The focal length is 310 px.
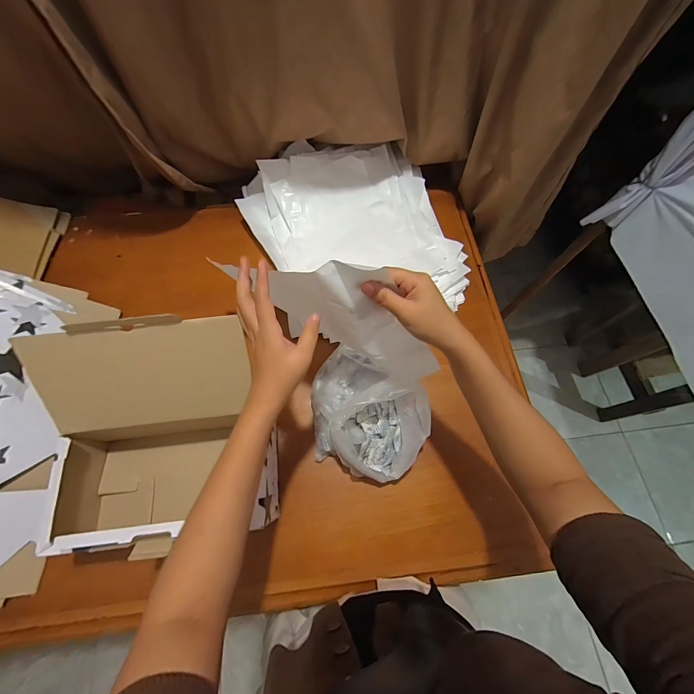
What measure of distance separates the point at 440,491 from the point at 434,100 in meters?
0.684

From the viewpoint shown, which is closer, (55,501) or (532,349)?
(55,501)

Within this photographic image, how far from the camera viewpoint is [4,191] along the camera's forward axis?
2.198 ft

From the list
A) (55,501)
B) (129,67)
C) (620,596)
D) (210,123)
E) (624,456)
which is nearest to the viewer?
(620,596)

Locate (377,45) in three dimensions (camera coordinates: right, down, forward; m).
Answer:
(0.043, -0.433, 0.447)

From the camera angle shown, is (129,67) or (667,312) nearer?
(129,67)

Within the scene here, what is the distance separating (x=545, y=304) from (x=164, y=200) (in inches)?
63.33

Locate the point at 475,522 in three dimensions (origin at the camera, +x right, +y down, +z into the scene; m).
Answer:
(0.197, 0.269, 0.476)

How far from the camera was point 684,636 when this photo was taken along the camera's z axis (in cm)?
18.4

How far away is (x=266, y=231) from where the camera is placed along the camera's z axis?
652 millimetres

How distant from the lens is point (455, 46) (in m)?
0.492

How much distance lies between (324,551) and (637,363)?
4.165ft

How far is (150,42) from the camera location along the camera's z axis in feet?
1.501

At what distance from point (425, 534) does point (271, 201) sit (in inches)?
26.37

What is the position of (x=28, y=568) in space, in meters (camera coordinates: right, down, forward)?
(-0.459, 0.319, 0.449)

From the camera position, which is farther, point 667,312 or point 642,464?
point 642,464

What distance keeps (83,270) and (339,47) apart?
2.041ft

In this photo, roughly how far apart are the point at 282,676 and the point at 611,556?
295mm

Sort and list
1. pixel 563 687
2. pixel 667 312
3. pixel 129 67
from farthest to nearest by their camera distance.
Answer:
pixel 667 312
pixel 129 67
pixel 563 687

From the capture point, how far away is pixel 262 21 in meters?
0.419

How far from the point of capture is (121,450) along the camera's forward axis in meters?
0.519

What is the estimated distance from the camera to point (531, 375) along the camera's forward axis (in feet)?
4.403

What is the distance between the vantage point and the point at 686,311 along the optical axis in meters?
0.603
